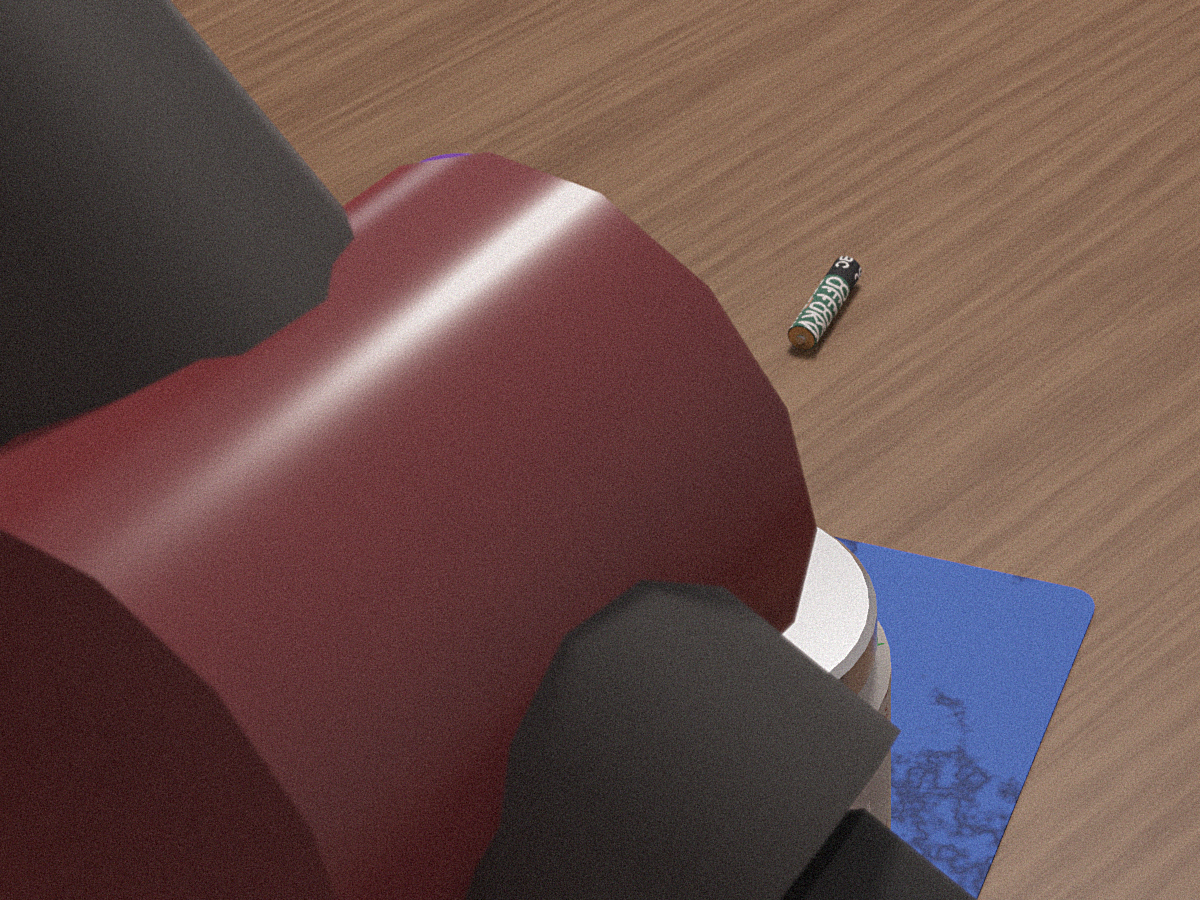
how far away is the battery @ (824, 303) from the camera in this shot 103.9 cm
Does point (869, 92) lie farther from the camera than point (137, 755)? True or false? true
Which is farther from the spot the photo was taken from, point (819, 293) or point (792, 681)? point (819, 293)
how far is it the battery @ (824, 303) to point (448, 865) 67.7 cm
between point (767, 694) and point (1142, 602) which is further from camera point (1142, 602)
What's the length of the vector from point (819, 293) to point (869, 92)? 14.7 cm
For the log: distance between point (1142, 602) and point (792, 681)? 54.5 cm
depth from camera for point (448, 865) 37.7 cm
